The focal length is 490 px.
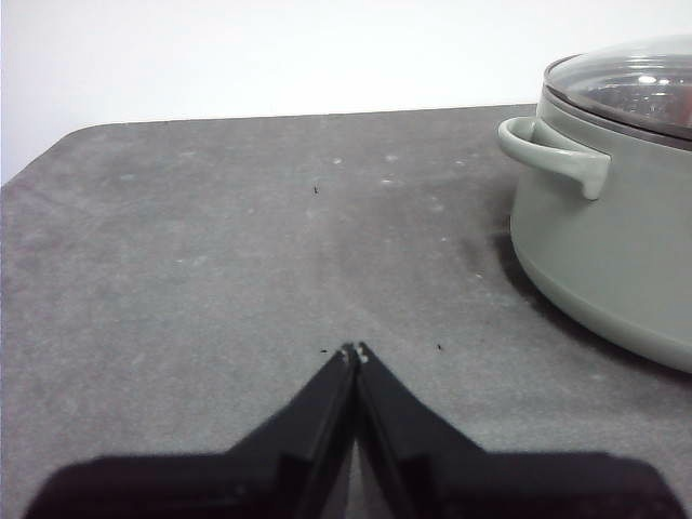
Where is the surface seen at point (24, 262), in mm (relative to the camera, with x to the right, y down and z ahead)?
(-273, 2, 409)

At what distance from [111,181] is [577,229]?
0.487 metres

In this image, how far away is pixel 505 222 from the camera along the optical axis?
0.450 metres

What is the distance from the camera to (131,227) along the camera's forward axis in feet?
1.496

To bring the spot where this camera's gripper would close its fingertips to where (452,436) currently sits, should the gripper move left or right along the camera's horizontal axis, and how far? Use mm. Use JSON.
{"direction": "right", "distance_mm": 17}

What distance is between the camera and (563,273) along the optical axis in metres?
0.296

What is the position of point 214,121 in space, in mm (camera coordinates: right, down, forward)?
(-209, -208, 738)

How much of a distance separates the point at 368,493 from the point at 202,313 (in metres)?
0.264

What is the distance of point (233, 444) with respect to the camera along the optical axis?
0.252m

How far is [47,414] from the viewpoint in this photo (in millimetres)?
272

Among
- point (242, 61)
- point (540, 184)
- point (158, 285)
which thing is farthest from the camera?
point (242, 61)

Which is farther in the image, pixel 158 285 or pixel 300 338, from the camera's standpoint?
pixel 158 285

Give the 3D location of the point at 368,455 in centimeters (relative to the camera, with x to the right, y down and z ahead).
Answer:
(0.3, 4.0, 10.1)

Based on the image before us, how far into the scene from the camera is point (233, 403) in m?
0.275

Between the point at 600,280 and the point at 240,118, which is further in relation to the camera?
the point at 240,118

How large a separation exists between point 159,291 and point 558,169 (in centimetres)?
28.5

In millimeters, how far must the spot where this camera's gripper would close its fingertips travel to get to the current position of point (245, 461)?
78

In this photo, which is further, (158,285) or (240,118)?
(240,118)

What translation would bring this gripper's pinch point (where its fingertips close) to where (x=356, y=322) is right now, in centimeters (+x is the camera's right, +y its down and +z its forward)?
(0.2, 1.6, 20.1)

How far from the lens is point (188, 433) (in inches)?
10.22

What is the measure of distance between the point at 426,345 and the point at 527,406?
70mm

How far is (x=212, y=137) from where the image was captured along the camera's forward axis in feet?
2.223

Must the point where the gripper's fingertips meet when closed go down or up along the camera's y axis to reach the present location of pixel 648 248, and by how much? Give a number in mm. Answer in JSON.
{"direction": "up", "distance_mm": 33}

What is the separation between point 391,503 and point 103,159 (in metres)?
0.643

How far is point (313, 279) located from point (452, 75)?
51.1 centimetres

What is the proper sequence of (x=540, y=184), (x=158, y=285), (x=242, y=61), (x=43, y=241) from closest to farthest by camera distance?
(x=540, y=184), (x=158, y=285), (x=43, y=241), (x=242, y=61)

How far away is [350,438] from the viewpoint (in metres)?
0.117
